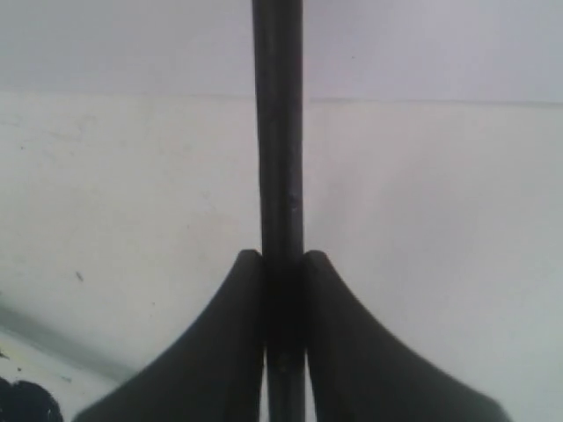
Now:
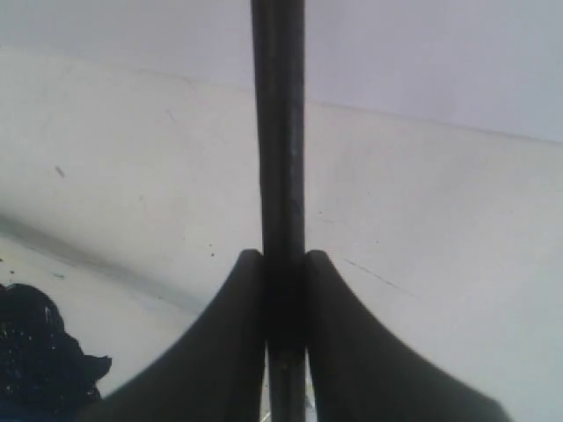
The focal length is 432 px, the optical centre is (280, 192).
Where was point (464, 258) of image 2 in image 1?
[466, 378]
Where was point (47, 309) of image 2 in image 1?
[49, 408]
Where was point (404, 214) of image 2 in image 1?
[407, 333]
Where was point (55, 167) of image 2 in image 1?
[76, 273]
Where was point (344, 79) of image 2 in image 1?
[353, 205]
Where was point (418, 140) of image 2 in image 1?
[421, 263]
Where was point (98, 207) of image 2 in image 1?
[111, 312]
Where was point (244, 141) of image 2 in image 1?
hidden
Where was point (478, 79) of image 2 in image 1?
[477, 212]
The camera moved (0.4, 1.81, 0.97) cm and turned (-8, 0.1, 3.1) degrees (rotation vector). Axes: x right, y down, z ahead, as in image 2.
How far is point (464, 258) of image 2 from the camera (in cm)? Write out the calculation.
Match in image 1: (466, 378)
Lens distortion: small
Corrected for the turn = (466, 378) rotated by (8, -0.1, -3.1) degrees = (464, 300)
Parallax in y = 300 − 258 = 42 px
Pixels from centre = 300 − 192 = 108 px
Depth = (focal length × move down − pixels from centre × move ahead) ÷ parallax = (432 × 1.81 − 108 × 0.97) ÷ 42 = (781.92 − 104.76) ÷ 42 = 677.16 ÷ 42 = 16.1 cm
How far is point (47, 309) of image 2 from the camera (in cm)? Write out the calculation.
Match in image 1: (49, 408)
Lens distortion: small
Corrected for the turn = (49, 408) rotated by (8, -0.1, -3.1) degrees = (71, 348)
Parallax in y = 348 − 309 = 39 px
Pixels from centre = 348 − 192 = 156 px
Depth = (focal length × move down − pixels from centre × move ahead) ÷ parallax = (432 × 1.81 − 156 × 0.97) ÷ 39 = (781.92 − 151.32) ÷ 39 = 630.6 ÷ 39 = 16.2 cm
